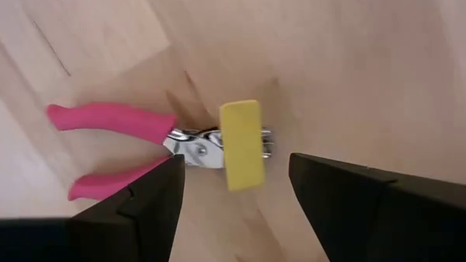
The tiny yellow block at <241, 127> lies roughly 3 centimeters from the fingertips.
